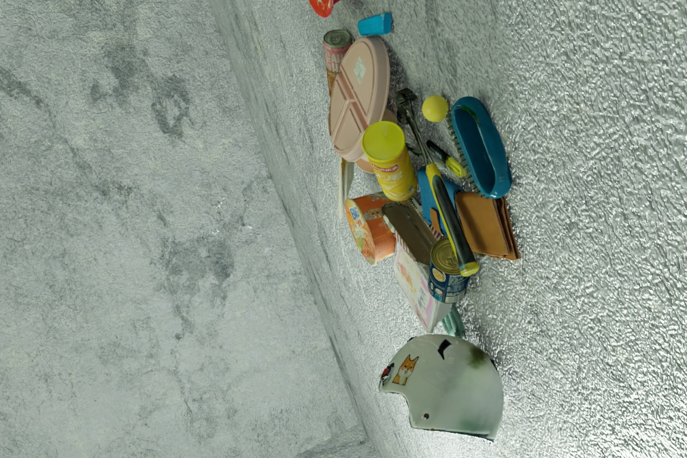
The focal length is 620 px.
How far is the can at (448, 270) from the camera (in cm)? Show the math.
Opposite edges: (432, 247), (460, 299)
Real span across the view ~ 10.5 cm
Span in pixels = sqrt((460 - 432)**2 + (299 - 247)**2) = 59 px
Distance = focal length * real span / span in pixels = 620 * 10.5 / 59 = 110.3 cm
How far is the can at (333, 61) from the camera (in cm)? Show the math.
Opposite edges: (353, 38), (329, 94)
Real span across the view ~ 12.3 cm
Span in pixels = sqrt((353 - 329)**2 + (94 - 38)**2) = 61 px
Distance = focal length * real span / span in pixels = 620 * 12.3 / 61 = 125.0 cm
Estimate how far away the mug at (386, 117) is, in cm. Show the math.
Opposite edges: (394, 114), (362, 169)
Real span across the view ~ 12.4 cm
Span in pixels = sqrt((394 - 362)**2 + (169 - 114)**2) = 64 px
Distance = focal length * real span / span in pixels = 620 * 12.4 / 64 = 120.1 cm
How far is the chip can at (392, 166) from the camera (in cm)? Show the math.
Opposite edges: (376, 121), (403, 200)
Real span across the view ~ 14.6 cm
Span in pixels = sqrt((403 - 376)**2 + (200 - 121)**2) = 83 px
Distance = focal length * real span / span in pixels = 620 * 14.6 / 83 = 109.1 cm
